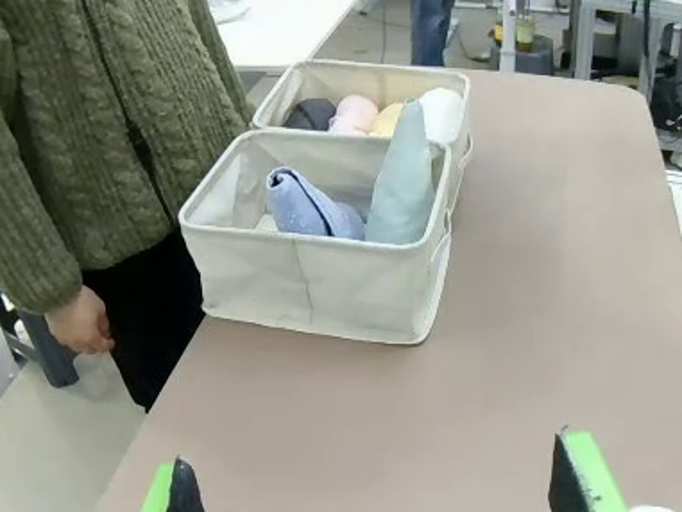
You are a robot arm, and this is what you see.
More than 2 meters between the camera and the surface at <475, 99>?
no
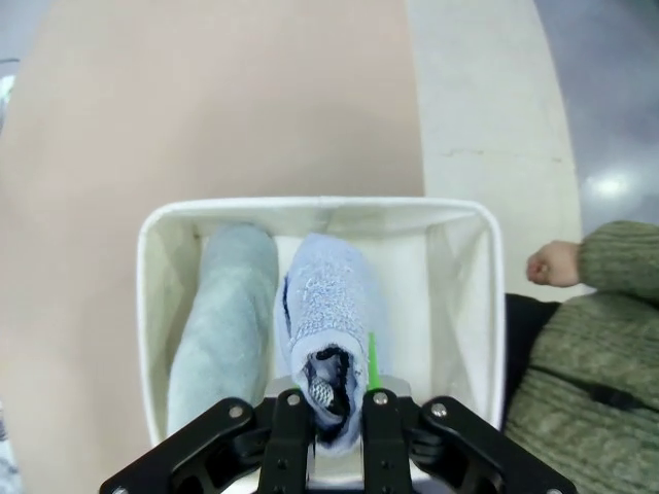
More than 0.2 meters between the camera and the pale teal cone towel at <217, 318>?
yes
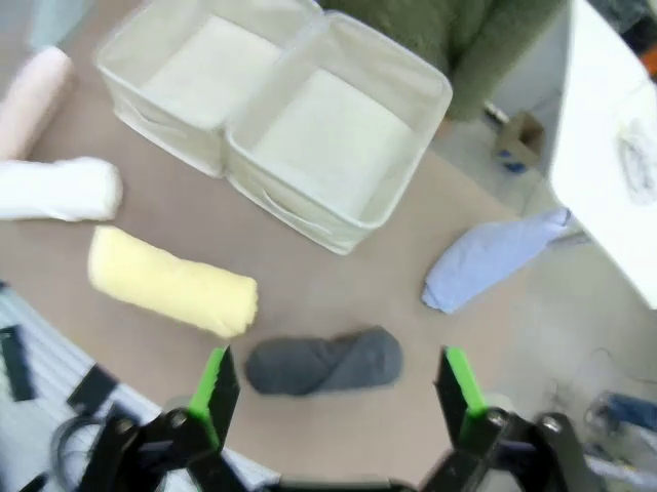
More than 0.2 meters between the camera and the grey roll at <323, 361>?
yes
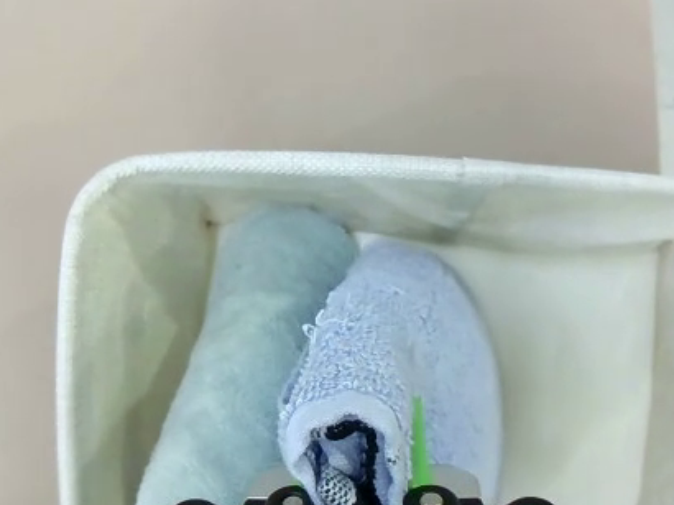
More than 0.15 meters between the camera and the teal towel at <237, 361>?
yes
